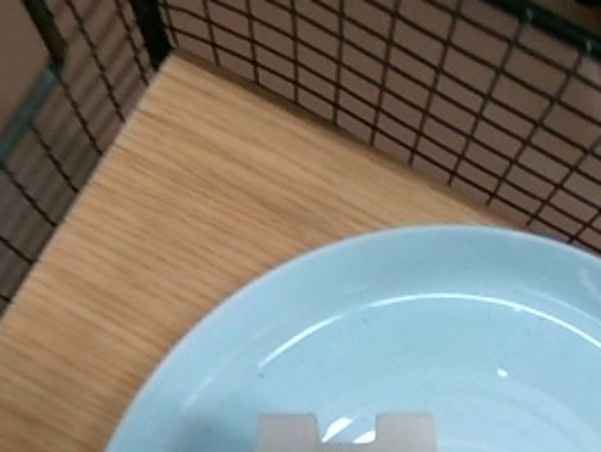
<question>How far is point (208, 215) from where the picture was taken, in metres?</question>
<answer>0.248 meters.</answer>
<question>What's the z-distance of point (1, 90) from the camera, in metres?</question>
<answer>0.428 meters.</answer>
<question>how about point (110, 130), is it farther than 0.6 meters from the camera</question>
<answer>No.</answer>
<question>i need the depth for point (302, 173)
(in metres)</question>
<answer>0.252 meters.</answer>
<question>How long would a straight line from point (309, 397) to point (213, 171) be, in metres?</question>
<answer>0.070 meters.</answer>
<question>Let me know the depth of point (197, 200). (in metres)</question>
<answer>0.250 meters.</answer>
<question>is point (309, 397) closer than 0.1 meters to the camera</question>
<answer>No.</answer>
